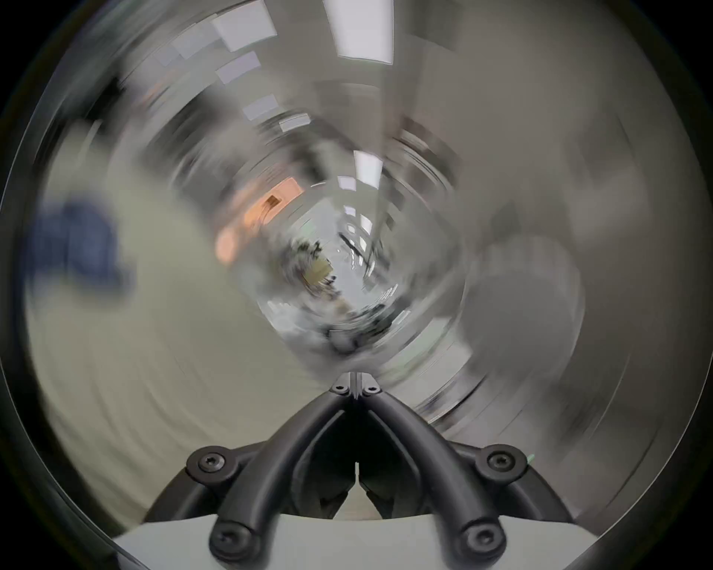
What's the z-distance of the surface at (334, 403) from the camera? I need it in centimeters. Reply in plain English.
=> Estimated at 7.9 centimeters.
